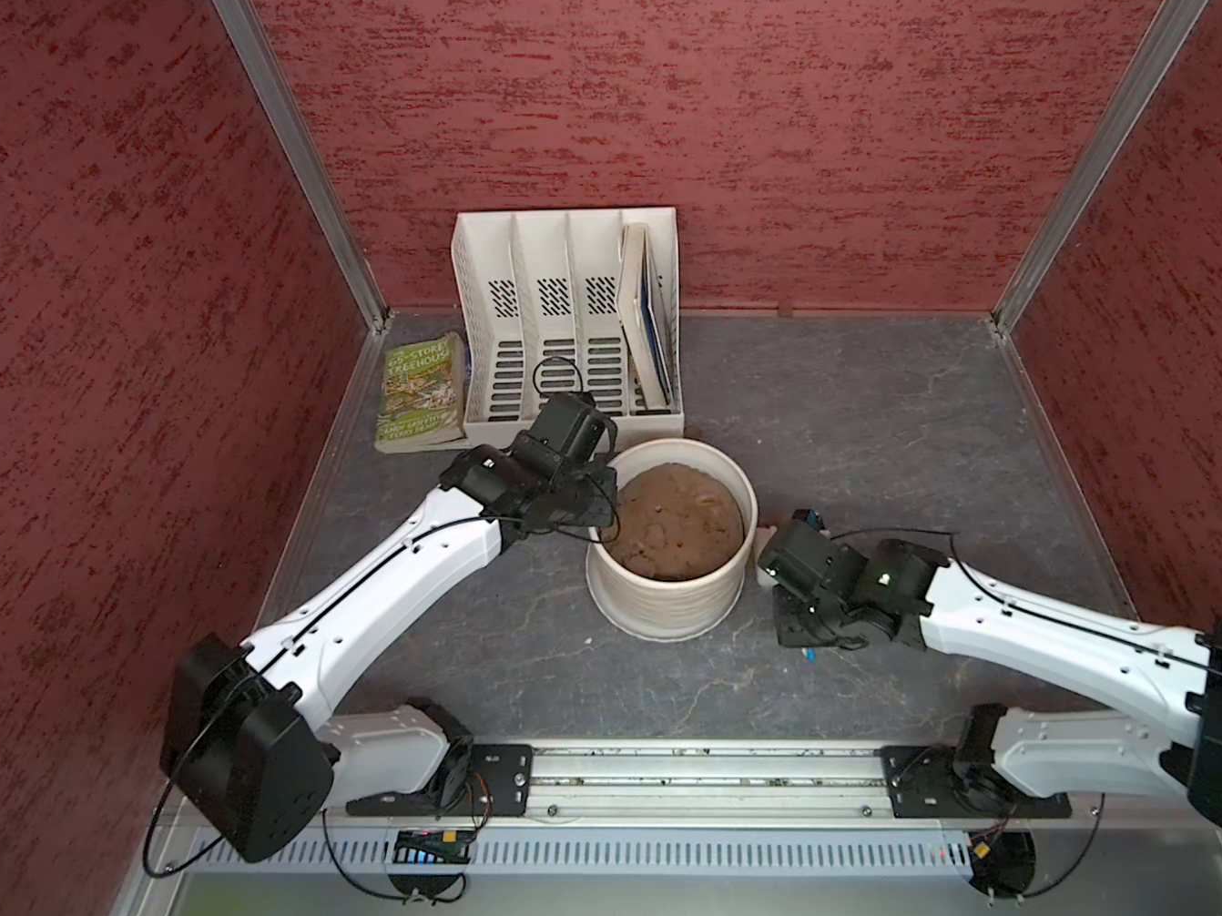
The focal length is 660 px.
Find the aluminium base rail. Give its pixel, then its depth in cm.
(568, 786), 76.7 cm
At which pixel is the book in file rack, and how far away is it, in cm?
(642, 293), 91.6 cm
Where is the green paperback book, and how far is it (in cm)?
(422, 393), 106.5 cm
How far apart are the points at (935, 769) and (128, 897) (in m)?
0.886
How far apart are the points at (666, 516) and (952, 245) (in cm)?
71.5
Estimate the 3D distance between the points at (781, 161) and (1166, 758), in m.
0.839
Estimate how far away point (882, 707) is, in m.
0.814
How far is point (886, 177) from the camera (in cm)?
104.7
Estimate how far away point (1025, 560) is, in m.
0.937
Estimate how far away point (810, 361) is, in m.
1.168
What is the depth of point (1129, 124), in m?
0.946
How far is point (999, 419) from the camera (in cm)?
109.9
